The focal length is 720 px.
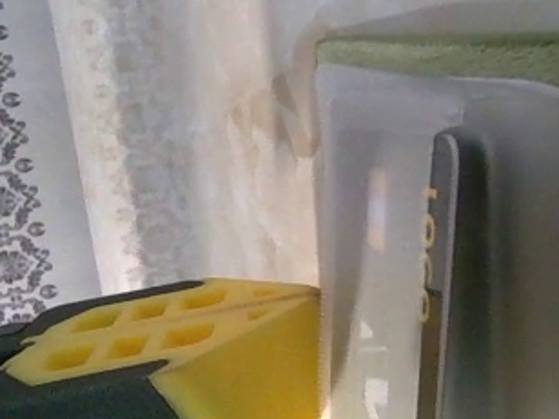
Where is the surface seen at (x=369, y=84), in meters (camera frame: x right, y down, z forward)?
(0.015, -0.021, 0.119)

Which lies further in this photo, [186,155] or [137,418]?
[186,155]

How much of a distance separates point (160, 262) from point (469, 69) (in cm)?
28.3

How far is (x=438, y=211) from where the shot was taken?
8.2cm

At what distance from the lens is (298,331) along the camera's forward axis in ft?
0.461

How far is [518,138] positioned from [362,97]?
1.81 inches

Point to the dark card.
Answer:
[431, 341]

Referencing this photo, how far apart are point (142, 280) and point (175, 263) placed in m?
0.106

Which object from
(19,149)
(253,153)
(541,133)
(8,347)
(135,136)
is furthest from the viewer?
(19,149)

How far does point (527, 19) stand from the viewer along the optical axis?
8.7 cm

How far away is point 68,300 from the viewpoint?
70.2 cm

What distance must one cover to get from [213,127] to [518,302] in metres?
0.163

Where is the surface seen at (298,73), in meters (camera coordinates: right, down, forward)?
(0.004, -0.030, 0.158)

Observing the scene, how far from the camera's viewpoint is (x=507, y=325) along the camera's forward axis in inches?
3.15

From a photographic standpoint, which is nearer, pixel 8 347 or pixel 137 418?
pixel 137 418

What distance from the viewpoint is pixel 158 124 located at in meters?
0.305

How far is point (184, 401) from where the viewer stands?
0.410 ft

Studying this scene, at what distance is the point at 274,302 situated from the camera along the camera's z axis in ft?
0.480
